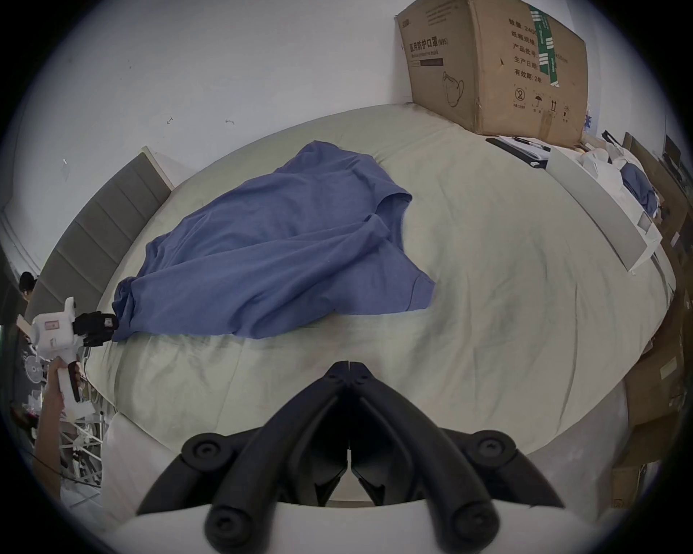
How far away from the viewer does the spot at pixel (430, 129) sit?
approximately 17.0 inches
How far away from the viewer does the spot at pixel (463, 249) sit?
approximately 8.0 inches
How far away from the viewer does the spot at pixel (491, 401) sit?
approximately 4.6 inches
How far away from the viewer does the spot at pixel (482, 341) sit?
approximately 5.8 inches
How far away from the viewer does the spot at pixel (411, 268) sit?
approximately 7.7 inches
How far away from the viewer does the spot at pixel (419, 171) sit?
approximately 12.0 inches
